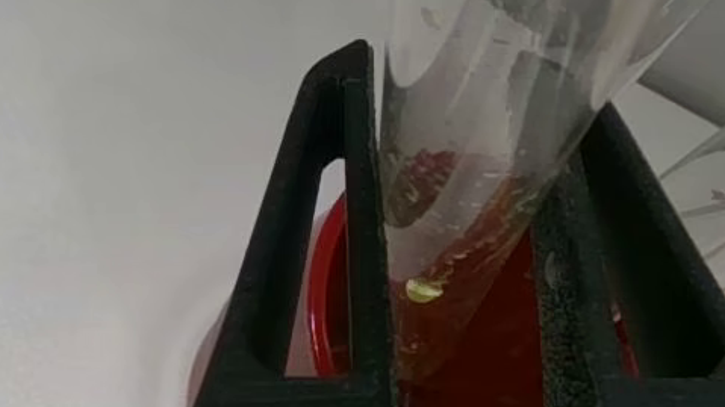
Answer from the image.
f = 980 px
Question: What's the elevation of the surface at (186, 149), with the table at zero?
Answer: 0.0 cm.

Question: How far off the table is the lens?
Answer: 25.2 cm.

